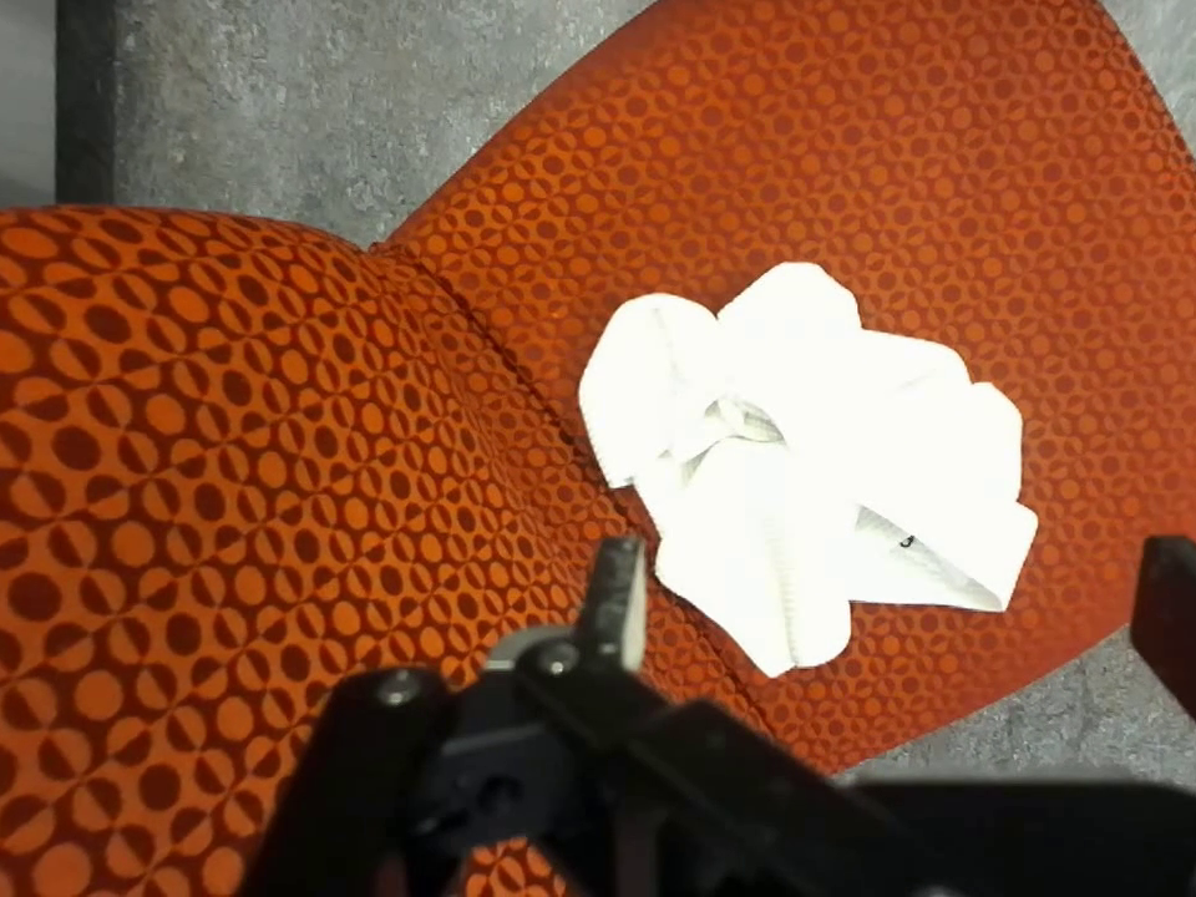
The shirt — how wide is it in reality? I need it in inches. 9.6 inches.
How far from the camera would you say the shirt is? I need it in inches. 21.7 inches.
